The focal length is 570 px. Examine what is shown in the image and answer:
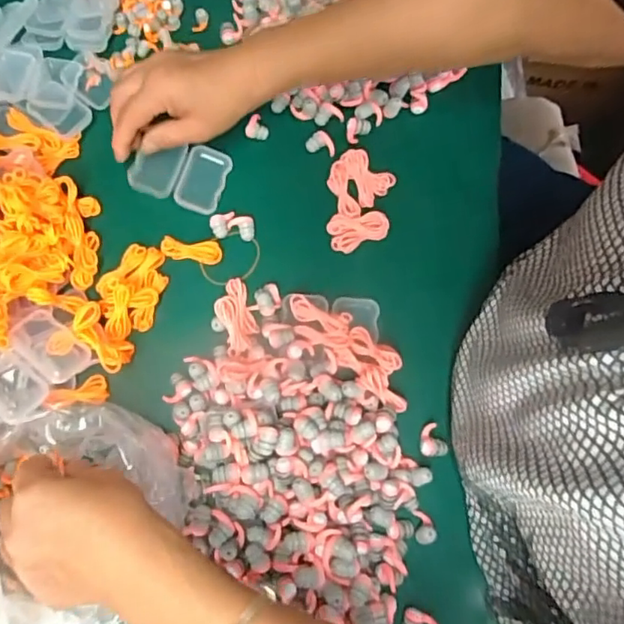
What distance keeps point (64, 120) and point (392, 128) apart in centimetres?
29.1

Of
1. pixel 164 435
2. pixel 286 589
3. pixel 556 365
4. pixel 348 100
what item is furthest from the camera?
pixel 348 100

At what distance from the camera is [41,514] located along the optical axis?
0.971ft

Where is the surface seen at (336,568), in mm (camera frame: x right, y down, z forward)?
(14, 164, 370)

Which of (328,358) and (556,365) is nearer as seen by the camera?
(556,365)

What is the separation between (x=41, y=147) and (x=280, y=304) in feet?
0.807

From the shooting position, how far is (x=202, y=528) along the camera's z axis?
14.93 inches

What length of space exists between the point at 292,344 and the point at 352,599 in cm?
17.6

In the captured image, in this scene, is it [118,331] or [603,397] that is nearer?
[603,397]

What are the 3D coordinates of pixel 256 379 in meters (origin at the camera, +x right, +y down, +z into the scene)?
(-0.043, 0.050, 0.423)

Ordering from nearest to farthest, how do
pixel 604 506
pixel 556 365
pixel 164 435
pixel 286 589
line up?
pixel 604 506, pixel 556 365, pixel 286 589, pixel 164 435

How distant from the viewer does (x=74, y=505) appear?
0.296 metres

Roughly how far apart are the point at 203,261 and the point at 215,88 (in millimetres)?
132

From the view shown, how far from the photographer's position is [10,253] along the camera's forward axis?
0.413 meters

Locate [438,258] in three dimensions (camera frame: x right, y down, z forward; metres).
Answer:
(0.110, -0.048, 0.521)

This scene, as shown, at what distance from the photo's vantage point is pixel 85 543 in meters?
0.292

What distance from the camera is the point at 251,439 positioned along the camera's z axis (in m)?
0.401

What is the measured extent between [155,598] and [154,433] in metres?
0.147

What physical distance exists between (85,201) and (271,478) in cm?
27.1

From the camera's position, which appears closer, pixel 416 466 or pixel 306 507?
pixel 306 507

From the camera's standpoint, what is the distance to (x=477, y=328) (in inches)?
16.29

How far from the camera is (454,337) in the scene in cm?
49.8

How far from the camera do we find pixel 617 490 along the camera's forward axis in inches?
9.47
